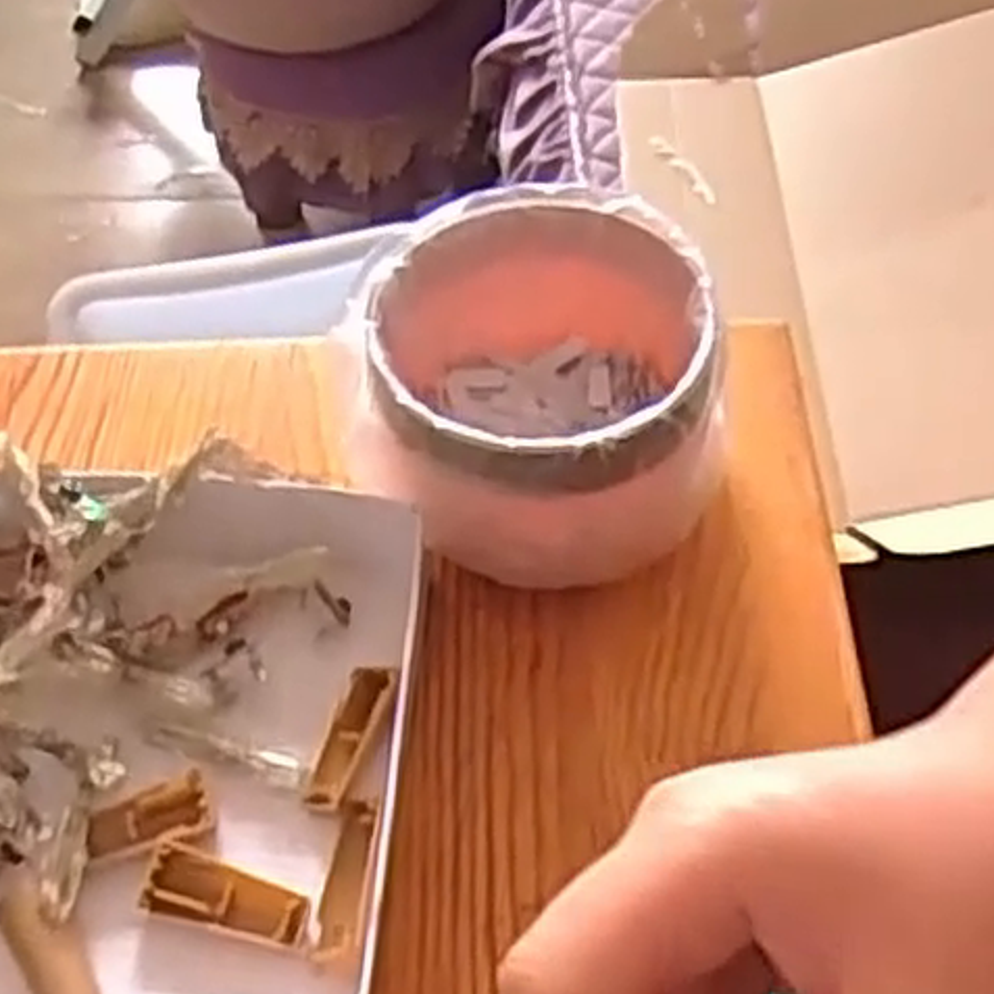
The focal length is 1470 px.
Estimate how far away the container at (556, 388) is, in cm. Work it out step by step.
Opposite edges: (533, 185), (536, 590)
Real size ≈ 14.0 cm
Size in the image = sqrt((536 - 533)^2 + (590 - 185)^2) = 405 px
Depth = focal length * real size / size in the image = 1470 * 14.0 / 405 = 50.8 cm
